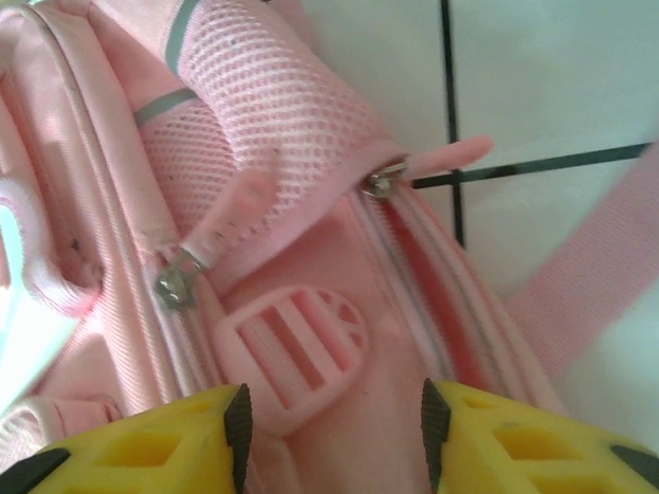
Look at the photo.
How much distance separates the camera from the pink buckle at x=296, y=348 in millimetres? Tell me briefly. Looks like 106 mm.
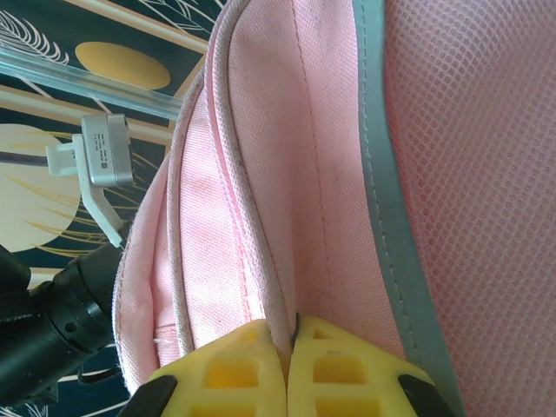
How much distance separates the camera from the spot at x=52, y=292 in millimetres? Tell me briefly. Looks like 204 mm.
